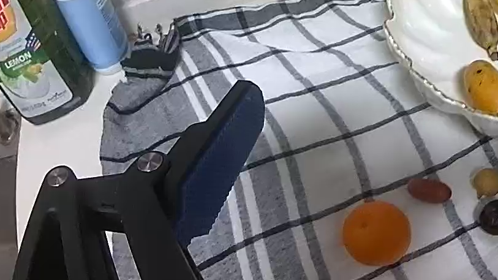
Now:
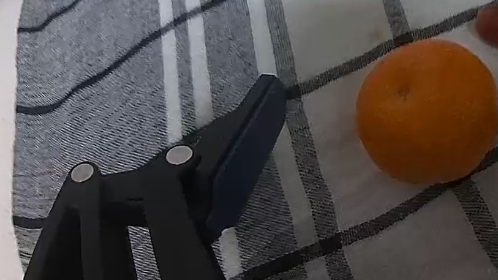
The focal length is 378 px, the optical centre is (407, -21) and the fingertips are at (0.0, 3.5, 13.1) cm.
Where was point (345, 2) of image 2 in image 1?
[335, 170]
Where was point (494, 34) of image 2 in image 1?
[417, 193]
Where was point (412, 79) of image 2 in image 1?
[368, 221]
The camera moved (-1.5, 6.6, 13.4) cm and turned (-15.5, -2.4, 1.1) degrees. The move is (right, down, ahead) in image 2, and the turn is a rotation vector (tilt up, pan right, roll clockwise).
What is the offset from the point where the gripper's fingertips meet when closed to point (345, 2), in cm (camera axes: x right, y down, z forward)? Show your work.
In image 1: (335, 170)
Lens distortion: too large to triangulate
Estimated depth ≈ 17.3 cm
Right of the camera = (x - centre x) × depth / focal length = (345 - 407) × 17.3 / 378 = -2.8 cm
Down from the camera = (y - centre y) × depth / focal length = (2 - (-21)) × 17.3 / 378 = 1.1 cm
From the fingertips = (right, down, depth) - fingertips = (-2.8, 1.1, 17.3) - (0.0, 3.5, 13.1) = (-2.8, -2.4, 4.2) cm
Between the fingers? no
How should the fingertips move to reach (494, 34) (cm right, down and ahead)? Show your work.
In image 1: (417, 193)
Lens distortion: large, but it mostly cancels out here
Without the rotation = (417, 193) rotated by (15.5, 2.4, -1.1) degrees = (434, 73)
Parallax in x = 434 - 494 = -60 px
Pixels from centre = 434 - 407 = 27 px
Depth = (focal length × move right - pixels from centre × move ahead) / parallax = (378 × (-1.5) - 27 × 13.4) / (-60) = (-567 - 361.8) / (-60) = -928.8 / (-60) = 15.5 cm
Right of the camera = (x - centre x) × depth / focal length = (494 - 407) × 15.5 / 378 = 3.6 cm
Down from the camera = (y - centre y) × depth / focal length = (34 - (-21)) × 15.5 / 378 = 2.3 cm
From the fingertips = (right, down, depth) - fingertips = (3.6, 2.3, 15.5) - (0.0, 3.5, 13.1) = (3.6, -1.2, 2.4) cm
Between the fingers? no
